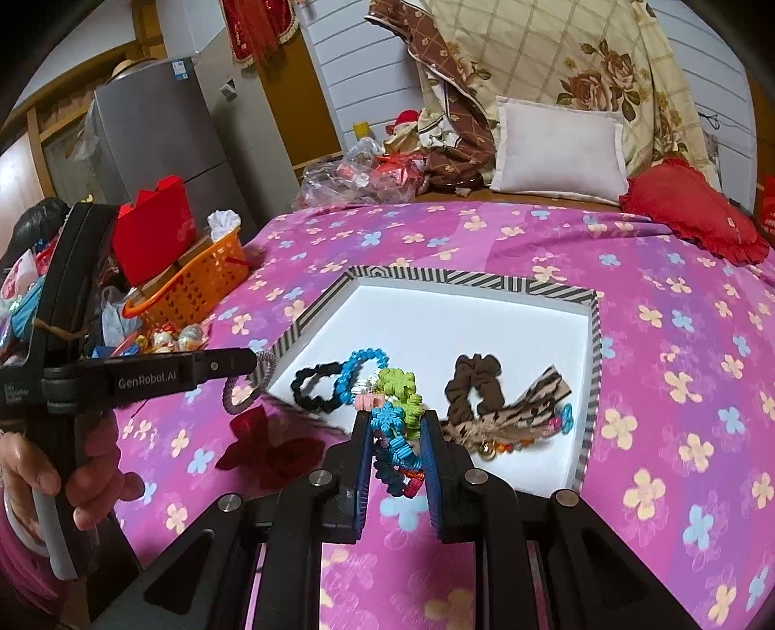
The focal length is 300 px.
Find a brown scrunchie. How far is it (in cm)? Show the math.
Pixel: (477, 372)
Edges: (444, 391), (500, 386)
Size in the image = sqrt((500 - 444)^2 + (391 - 386)^2) = 56 px
Physical size ≈ 4.7 cm
Depth = focal length * physical size / size in the image = 300 * 4.7 / 56 = 25.2 cm
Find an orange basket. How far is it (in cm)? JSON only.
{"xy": [189, 296], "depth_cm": 50.3}
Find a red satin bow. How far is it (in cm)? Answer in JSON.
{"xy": [278, 464], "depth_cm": 24.1}
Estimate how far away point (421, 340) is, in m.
0.324
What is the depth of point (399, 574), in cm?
16.4
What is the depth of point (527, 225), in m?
0.452
